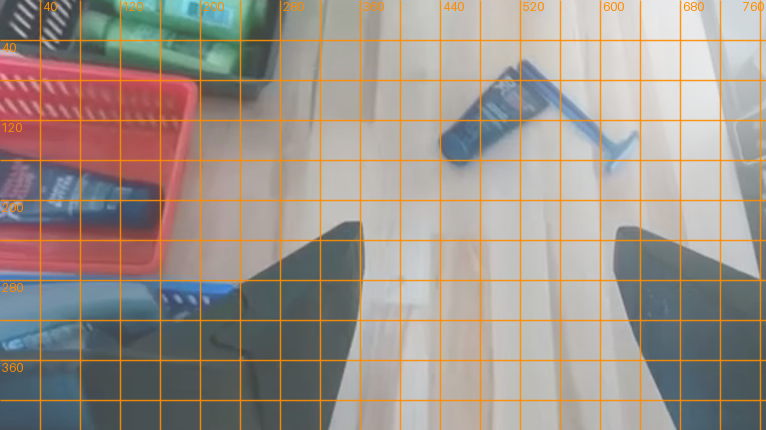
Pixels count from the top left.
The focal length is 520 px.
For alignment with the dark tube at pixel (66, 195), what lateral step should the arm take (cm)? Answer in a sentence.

That's 22.2 cm left.

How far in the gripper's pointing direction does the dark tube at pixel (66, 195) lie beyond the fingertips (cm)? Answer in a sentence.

The dark tube at pixel (66, 195) is 16.5 cm ahead.

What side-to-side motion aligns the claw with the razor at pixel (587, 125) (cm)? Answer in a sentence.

It's 10.4 cm right.

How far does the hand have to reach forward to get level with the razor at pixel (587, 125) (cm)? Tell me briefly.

30.5 cm along the approach axis.

